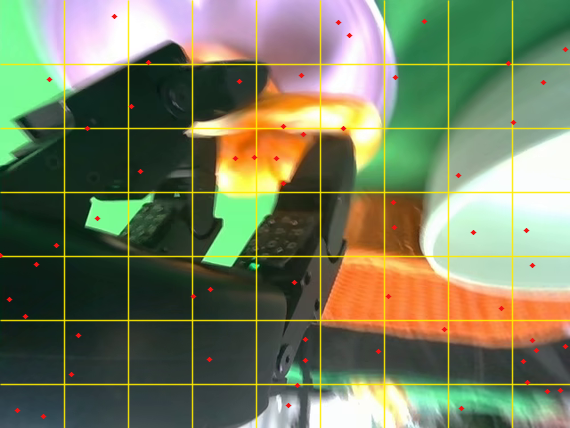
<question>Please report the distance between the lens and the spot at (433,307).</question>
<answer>41.6 cm</answer>
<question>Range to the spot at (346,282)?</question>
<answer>39.2 cm</answer>
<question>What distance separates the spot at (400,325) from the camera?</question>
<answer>39.6 cm</answer>
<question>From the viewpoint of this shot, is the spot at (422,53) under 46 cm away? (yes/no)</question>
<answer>yes</answer>
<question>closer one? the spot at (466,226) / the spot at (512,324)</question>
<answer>the spot at (466,226)</answer>
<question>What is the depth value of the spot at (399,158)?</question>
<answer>27.5 cm</answer>
